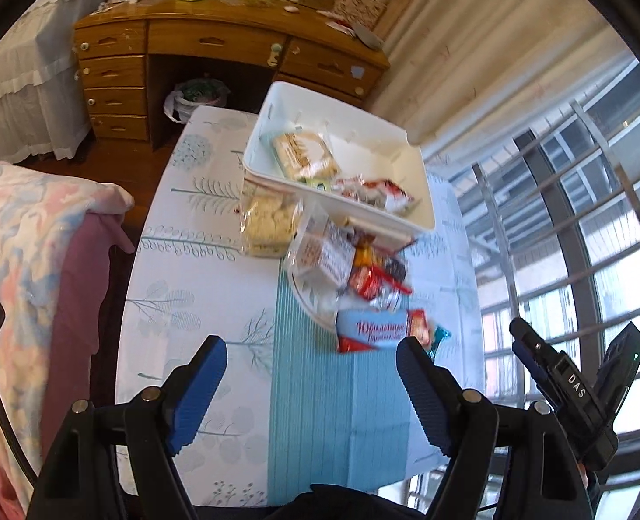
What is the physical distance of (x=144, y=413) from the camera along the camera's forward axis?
0.196 feet

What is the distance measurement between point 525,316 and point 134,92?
147.0 cm

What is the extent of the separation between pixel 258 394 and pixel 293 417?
0.188 feet

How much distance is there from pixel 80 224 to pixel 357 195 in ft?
1.777

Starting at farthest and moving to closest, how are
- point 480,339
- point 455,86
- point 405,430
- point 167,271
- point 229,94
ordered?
1. point 229,94
2. point 480,339
3. point 455,86
4. point 405,430
5. point 167,271

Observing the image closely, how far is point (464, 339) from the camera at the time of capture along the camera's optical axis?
1.567ft

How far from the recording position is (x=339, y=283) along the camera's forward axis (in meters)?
0.361

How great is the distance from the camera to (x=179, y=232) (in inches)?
13.42

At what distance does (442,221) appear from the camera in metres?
0.579

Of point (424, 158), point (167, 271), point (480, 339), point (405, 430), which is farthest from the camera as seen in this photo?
point (424, 158)

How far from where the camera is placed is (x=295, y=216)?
34.8cm

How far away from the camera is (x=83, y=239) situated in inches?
15.57

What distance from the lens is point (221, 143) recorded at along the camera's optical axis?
42.5cm

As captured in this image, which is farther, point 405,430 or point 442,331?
point 442,331

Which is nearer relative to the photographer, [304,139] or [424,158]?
[304,139]

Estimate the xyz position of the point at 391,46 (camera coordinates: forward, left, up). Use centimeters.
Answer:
(74.5, -27.5, 79.7)

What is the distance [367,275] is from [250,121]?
369 mm

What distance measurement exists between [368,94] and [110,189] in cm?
87.9

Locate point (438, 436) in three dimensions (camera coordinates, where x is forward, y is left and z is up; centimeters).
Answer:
(6.9, -4.0, -5.8)

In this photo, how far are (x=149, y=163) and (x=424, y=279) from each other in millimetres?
1242

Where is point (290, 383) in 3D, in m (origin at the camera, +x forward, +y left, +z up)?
(0.326, 0.037, -0.161)

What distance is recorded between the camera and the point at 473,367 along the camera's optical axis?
46.2 centimetres

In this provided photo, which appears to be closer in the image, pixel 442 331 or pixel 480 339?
pixel 442 331
